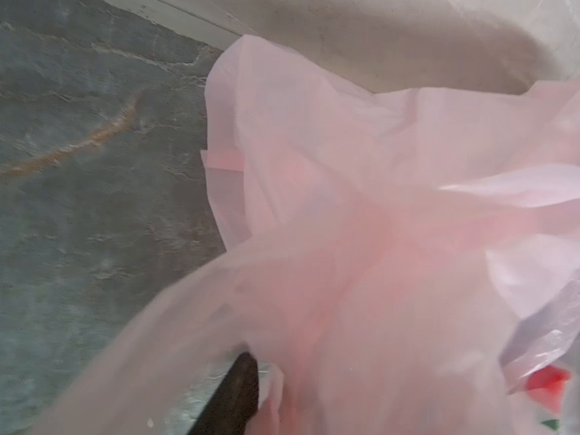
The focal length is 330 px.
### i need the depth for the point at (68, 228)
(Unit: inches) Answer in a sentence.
The point at (68, 228) has a depth from the camera of 7.6 inches.

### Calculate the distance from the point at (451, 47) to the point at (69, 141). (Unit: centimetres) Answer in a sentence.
The distance separating the point at (451, 47) and the point at (69, 141) is roughly 25.6 centimetres.

